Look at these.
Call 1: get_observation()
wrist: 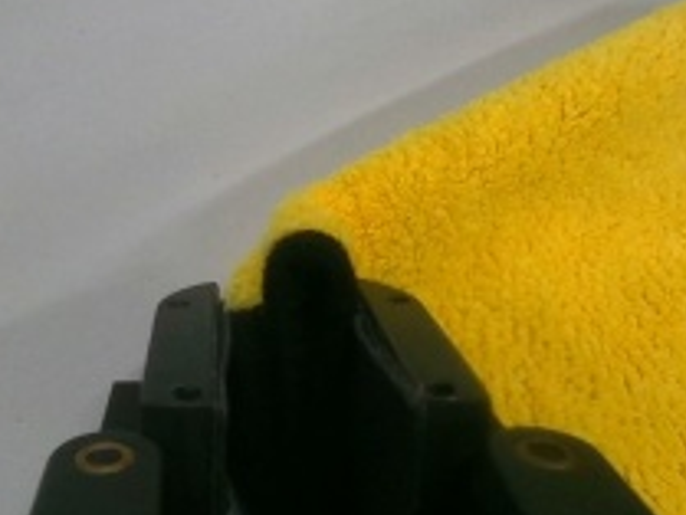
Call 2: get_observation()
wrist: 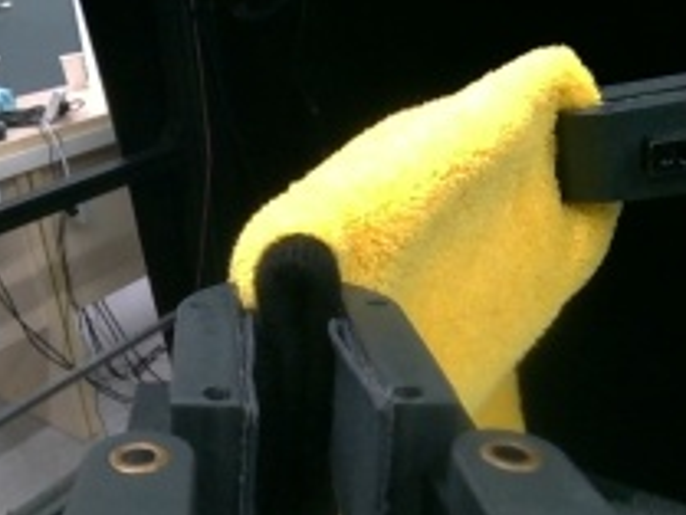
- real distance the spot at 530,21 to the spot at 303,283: 110.6 cm
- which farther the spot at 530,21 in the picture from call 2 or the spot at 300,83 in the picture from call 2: the spot at 300,83 in the picture from call 2
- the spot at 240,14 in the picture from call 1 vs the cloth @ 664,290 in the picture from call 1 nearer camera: the cloth @ 664,290 in the picture from call 1
